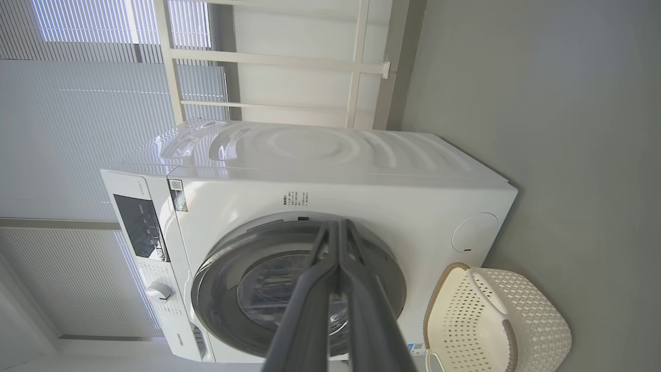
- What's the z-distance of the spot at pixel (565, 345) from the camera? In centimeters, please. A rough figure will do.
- About 35 centimeters
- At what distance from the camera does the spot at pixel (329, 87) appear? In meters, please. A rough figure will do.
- About 1.13 meters
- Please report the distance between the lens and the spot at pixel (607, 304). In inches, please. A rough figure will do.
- About 12 inches
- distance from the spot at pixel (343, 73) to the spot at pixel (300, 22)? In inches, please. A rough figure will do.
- About 10 inches
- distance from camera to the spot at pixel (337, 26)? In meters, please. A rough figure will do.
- About 1.03 meters
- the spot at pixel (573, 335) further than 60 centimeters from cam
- No
